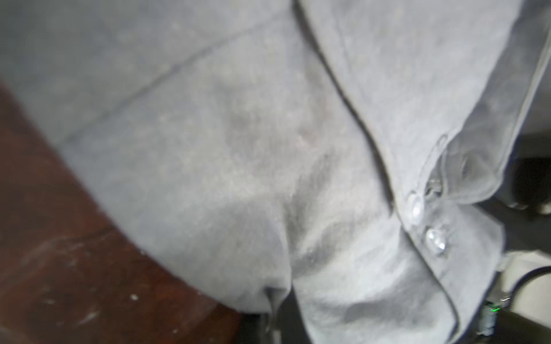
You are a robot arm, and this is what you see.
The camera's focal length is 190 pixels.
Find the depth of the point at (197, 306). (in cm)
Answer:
About 8.2 cm.
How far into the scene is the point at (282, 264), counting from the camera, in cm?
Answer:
It's roughly 8.3 cm from the lens.
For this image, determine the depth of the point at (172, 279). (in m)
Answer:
Maybe 0.077 m.
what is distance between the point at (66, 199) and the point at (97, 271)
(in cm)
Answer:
approx 2.4 cm
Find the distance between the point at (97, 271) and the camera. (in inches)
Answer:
That's 2.6 in.
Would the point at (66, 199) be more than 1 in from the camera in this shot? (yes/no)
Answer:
yes
